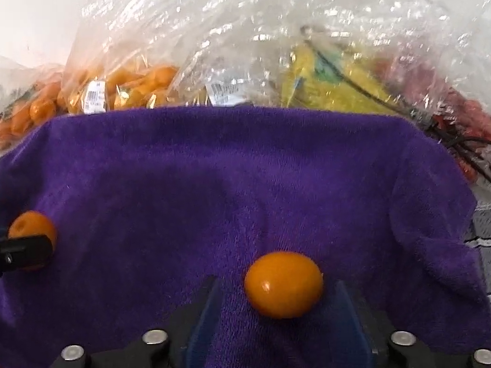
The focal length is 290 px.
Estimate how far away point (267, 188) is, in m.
0.189
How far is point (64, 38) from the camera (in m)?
0.266
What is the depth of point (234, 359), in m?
0.123
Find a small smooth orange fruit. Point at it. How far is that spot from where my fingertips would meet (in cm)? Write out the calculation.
Where the fingertips would meet: pixel (281, 289), depth ≈ 12.9 cm
Small smooth orange fruit: pixel (284, 284), depth ≈ 12.1 cm
Ahead = object depth - fingertip depth = 12.1 - 12.9 = -0.8 cm
Right of the fingertips ≈ 0.1 cm
Down from the fingertips ≈ -0.5 cm
Total distance = √(ahead² + right² + down²) = √((-0.8)² + 0.1² + (-0.5)²) = 0.9 cm
